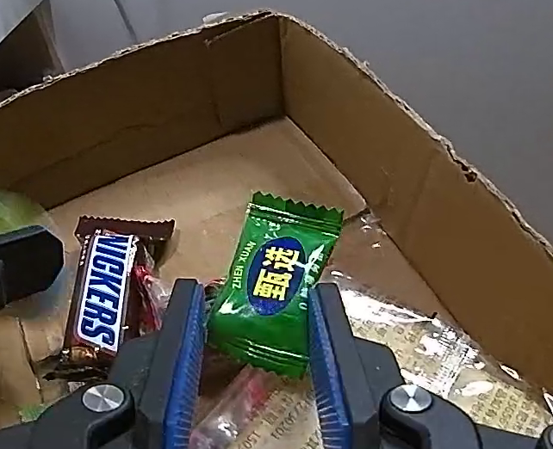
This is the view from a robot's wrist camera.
Operator: What's farther from the viewpoint: the surface at (296, 329) or the surface at (180, 92)?
Robot: the surface at (180, 92)
Operator: What's farther from the viewpoint: the surface at (273, 175) or the surface at (395, 119)?
Robot: the surface at (273, 175)
Operator: What's farther from the viewpoint: the surface at (447, 160) or the surface at (116, 144)?
Robot: the surface at (116, 144)
Operator: From this vantage point, how far off is the surface at (315, 242)?
Robot: roughly 5.2 inches
